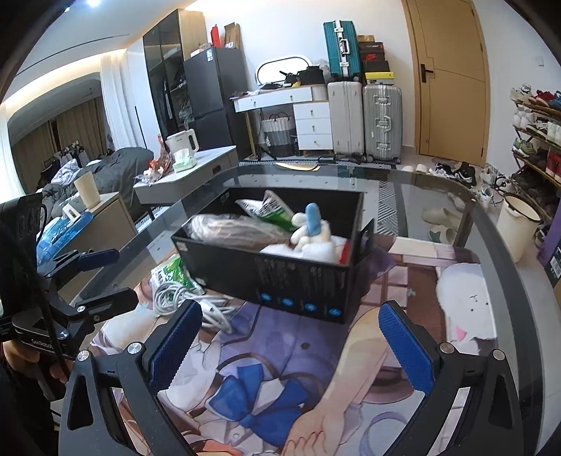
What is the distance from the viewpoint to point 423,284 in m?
0.20

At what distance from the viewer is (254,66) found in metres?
1.89

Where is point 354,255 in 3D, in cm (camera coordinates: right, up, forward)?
(4.8, -0.9, 16.1)

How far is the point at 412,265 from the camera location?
0.23m

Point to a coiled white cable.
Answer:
[170,299]

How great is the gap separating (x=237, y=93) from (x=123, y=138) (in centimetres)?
225.4

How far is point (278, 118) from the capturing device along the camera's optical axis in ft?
6.25

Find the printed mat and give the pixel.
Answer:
(281, 368)

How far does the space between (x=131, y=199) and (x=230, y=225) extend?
6.034ft

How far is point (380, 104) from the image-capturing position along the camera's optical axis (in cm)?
143.2

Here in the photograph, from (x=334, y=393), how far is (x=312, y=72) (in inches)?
86.48

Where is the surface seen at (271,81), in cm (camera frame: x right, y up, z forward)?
(-21.8, 181.6, 191.4)

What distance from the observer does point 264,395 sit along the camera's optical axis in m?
0.14

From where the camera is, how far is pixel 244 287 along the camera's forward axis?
0.661 feet

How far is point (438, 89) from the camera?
139.7cm

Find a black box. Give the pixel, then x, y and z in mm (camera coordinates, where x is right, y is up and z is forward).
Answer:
[281, 277], at (-8, -28, 171)

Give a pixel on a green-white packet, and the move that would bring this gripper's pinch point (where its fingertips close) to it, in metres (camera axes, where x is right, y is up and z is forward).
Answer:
[267, 210], offset (-0.028, 0.072, 0.106)

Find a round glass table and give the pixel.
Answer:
[491, 246]

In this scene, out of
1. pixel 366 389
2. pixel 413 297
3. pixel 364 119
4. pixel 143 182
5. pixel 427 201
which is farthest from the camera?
pixel 364 119

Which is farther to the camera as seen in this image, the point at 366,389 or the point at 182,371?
the point at 182,371

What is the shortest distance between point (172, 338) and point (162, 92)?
11.038ft

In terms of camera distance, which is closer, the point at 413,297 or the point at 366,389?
the point at 366,389
